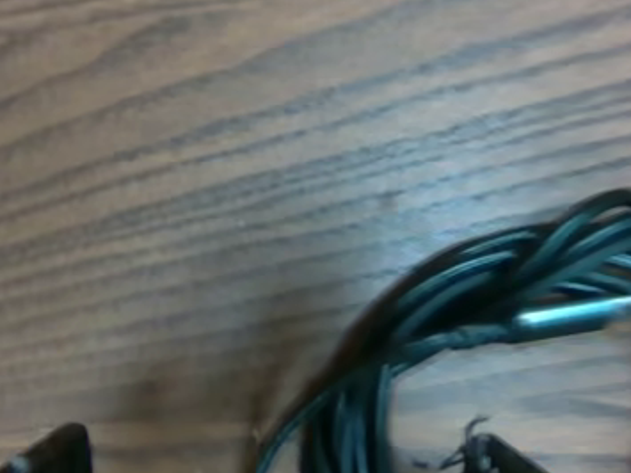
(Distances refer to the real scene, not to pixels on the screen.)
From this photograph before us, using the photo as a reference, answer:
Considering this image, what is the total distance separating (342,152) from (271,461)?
3.47 inches

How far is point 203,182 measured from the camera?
0.545ft

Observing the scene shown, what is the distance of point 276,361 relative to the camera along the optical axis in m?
0.159

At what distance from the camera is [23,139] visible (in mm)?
170

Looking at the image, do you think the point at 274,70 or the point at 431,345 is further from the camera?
the point at 274,70

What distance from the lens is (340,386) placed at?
150 millimetres

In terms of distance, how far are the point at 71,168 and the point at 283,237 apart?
2.62 inches

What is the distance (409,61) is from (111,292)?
0.108m

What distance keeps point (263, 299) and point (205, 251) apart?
0.022 meters

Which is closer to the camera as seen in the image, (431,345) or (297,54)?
(431,345)

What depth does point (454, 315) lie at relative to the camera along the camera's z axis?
0.493 ft

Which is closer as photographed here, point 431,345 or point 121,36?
point 431,345

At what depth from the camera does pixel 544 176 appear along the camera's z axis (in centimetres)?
16.3

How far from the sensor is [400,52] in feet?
0.554

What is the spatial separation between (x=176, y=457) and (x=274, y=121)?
9.9 centimetres

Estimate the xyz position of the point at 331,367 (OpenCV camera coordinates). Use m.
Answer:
(0.004, 0.036, 0.158)

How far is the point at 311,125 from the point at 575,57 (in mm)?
76

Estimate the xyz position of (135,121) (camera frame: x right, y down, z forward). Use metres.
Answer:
(-0.053, -0.034, 0.169)

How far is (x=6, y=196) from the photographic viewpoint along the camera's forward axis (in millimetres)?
168

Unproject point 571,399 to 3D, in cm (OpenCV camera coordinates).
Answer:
(6.8, 4.3, 15.5)

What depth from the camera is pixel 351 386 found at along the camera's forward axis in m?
0.149
